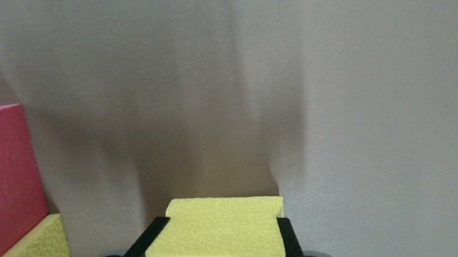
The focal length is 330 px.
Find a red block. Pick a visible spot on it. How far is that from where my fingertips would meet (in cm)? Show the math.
Where the fingertips would meet: pixel (221, 245), depth ≈ 16.4 cm
Red block: pixel (6, 198), depth ≈ 14.2 cm
Ahead = object depth − fingertip depth = 14.2 − 16.4 = -2.2 cm
Right of the fingertips ≈ -9.2 cm
Down from the fingertips ≈ -2.9 cm
Total distance = √(ahead² + right² + down²) = √((-2.2)² + (-9.2)² + (-2.9)²) = 9.9 cm
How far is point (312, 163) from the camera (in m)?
0.18
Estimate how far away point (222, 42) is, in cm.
16.1
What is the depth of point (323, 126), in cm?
17.2
